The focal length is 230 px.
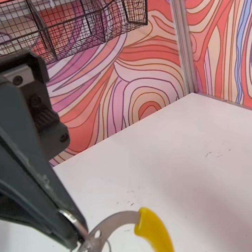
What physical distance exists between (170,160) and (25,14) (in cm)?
47.1

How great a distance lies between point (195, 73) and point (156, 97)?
168 millimetres

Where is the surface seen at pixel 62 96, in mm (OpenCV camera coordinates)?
(-179, -78, 718)

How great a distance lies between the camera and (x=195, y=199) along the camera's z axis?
1.375 feet

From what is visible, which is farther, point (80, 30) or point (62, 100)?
point (62, 100)

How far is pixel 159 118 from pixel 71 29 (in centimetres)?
34.2

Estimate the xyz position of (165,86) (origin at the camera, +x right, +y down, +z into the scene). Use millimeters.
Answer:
(145, -133, 838)

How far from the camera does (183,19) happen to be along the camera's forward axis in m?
0.78

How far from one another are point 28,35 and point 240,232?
613mm

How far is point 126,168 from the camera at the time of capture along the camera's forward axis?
1.894ft

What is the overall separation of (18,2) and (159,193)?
1.690ft

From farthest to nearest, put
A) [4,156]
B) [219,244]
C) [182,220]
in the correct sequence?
[182,220], [219,244], [4,156]

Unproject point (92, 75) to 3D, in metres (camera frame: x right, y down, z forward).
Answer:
(-0.095, -0.142, 0.735)

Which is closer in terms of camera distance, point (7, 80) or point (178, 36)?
point (7, 80)

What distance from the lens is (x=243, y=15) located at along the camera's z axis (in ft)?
1.90

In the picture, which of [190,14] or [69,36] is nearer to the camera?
[69,36]

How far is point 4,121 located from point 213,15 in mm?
703

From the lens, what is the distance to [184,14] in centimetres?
77.1

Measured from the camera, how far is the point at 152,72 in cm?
80.7

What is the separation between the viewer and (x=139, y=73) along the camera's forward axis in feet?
2.59

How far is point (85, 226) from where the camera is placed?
0.357 ft

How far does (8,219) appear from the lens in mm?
137

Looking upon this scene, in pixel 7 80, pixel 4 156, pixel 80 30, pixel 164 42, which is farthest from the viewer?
pixel 164 42
